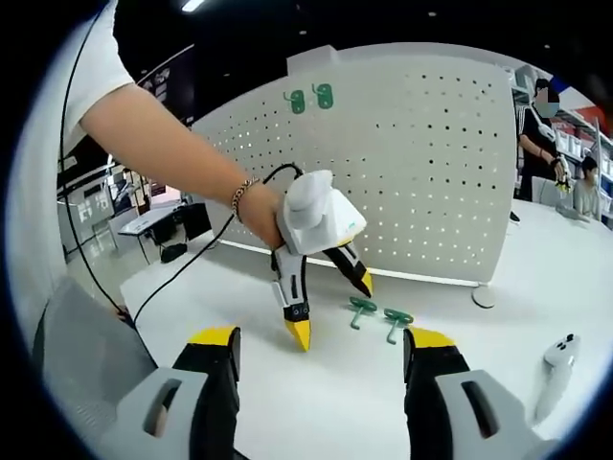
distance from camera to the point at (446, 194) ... 25.0 cm
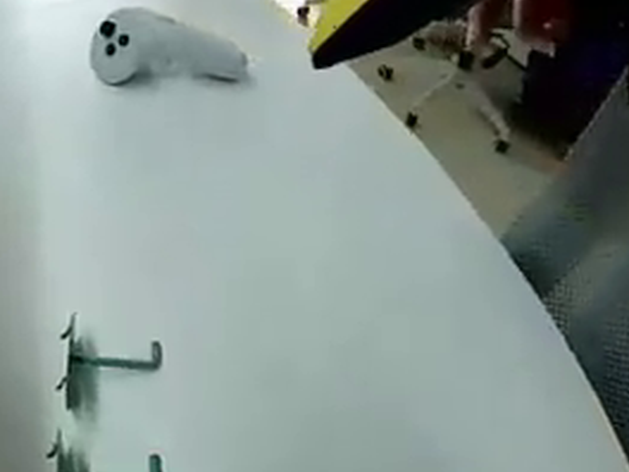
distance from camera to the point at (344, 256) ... 27.3 cm
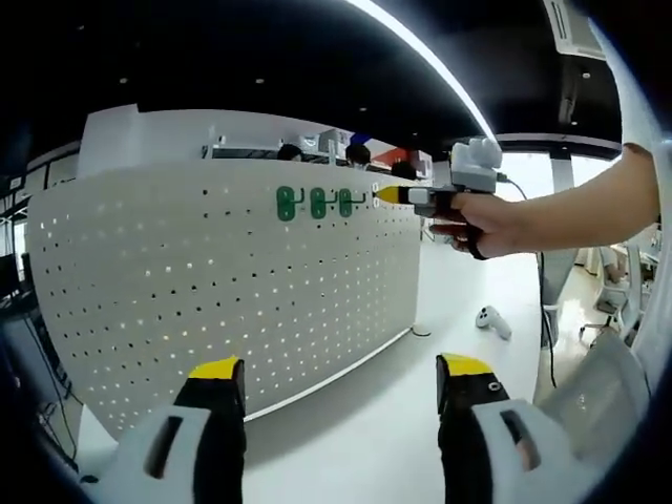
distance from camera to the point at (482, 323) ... 48.5 cm
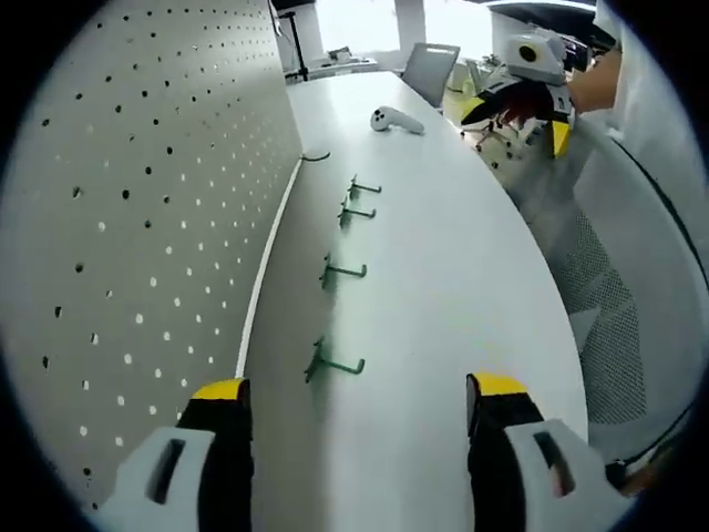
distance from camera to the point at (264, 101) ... 24.3 cm
